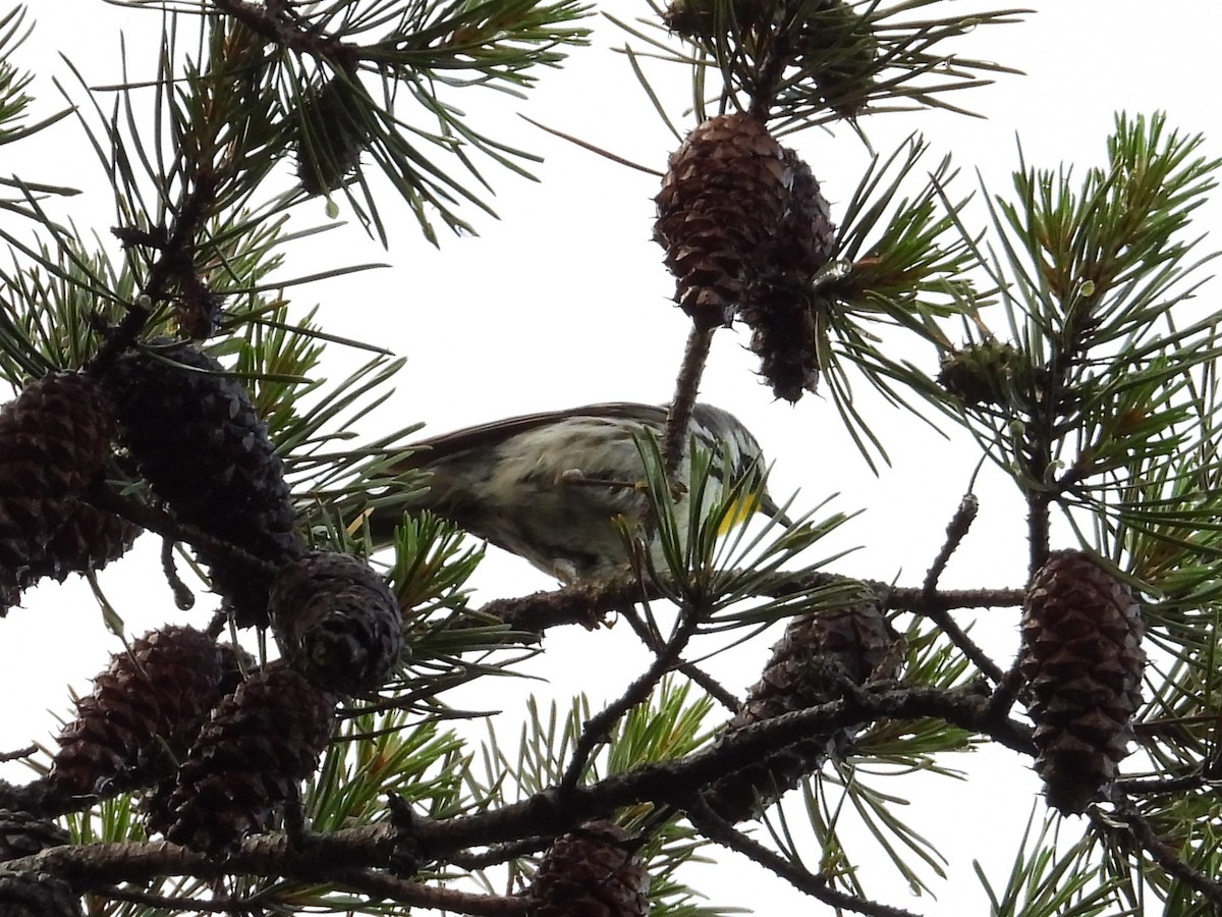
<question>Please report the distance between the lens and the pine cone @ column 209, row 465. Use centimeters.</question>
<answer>41.2</answer>
